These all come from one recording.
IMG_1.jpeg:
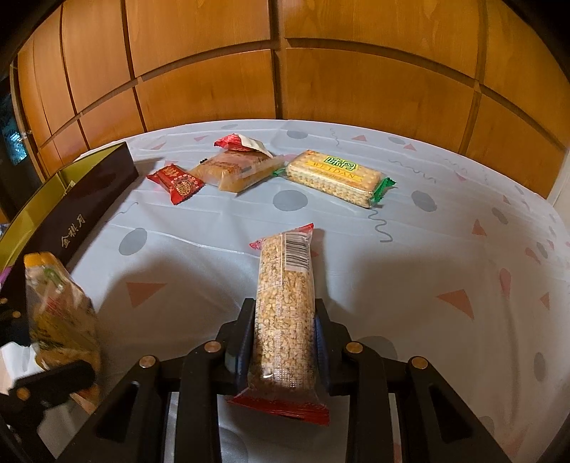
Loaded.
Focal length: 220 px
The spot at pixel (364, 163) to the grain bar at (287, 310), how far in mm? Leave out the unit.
209
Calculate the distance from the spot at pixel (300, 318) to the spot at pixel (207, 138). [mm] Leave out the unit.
317
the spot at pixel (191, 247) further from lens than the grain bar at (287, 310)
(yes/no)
Yes
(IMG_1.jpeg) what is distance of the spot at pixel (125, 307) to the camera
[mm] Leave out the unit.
118
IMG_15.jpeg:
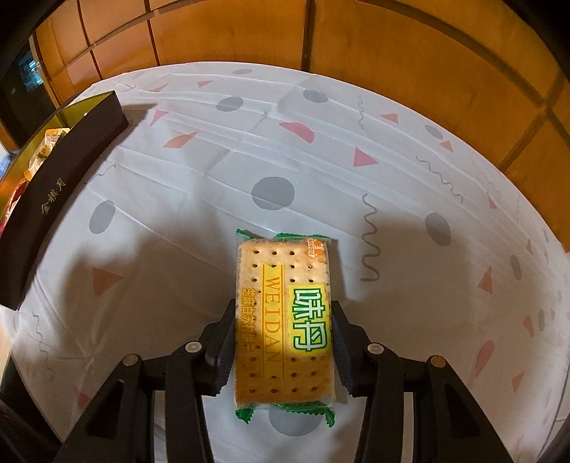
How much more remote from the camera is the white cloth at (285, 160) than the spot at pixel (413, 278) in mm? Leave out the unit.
35
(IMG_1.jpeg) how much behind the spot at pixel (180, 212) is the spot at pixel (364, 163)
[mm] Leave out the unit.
52
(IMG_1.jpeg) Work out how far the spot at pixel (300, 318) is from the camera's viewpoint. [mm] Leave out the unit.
93
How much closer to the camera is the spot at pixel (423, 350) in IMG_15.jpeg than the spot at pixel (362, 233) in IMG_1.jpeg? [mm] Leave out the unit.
50
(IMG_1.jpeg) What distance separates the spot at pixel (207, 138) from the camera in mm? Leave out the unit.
300
